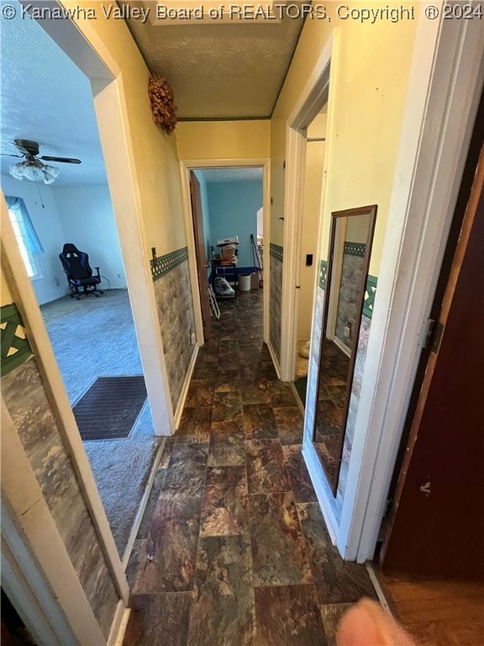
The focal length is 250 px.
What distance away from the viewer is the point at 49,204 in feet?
18.8

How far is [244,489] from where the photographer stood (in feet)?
4.60

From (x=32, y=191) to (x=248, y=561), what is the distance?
726 centimetres

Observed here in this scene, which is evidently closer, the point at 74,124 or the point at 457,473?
the point at 457,473

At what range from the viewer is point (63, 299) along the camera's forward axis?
19.0 ft

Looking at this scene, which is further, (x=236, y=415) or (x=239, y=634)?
(x=236, y=415)

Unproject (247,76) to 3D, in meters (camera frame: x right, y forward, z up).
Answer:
(0.04, 1.71, 1.72)

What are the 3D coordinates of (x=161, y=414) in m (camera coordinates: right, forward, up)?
(-0.57, 1.73, -0.64)

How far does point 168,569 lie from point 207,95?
3.01 m

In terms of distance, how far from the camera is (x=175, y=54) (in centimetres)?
148

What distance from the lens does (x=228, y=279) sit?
231 inches

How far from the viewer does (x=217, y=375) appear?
8.29 ft

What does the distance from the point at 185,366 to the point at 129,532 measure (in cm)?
129

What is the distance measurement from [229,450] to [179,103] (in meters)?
2.76

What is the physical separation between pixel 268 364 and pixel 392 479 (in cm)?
177

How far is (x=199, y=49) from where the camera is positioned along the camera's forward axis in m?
1.44

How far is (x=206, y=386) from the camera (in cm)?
235

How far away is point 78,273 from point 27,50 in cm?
495

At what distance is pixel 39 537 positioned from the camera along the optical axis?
1.89 feet

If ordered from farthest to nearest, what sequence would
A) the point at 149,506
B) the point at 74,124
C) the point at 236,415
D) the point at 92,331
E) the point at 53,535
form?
1. the point at 92,331
2. the point at 74,124
3. the point at 236,415
4. the point at 149,506
5. the point at 53,535

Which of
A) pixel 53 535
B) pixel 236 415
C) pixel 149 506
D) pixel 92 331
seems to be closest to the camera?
pixel 53 535

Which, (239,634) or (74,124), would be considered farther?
(74,124)

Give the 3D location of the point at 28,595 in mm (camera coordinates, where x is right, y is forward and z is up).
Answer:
(-535, 614, -681)
